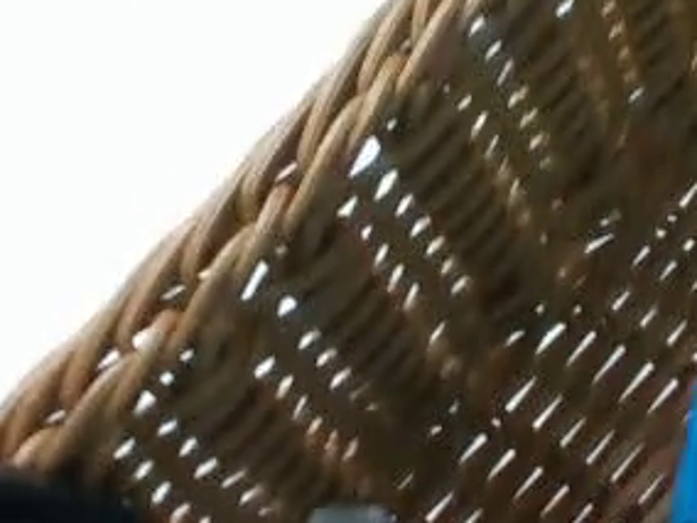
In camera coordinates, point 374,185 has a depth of 23.9 cm.
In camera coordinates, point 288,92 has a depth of 44.7 cm.
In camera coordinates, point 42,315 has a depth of 42.6 cm.
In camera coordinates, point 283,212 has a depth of 22.5 cm.
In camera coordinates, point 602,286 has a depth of 31.2 cm.
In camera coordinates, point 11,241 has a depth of 44.0 cm.
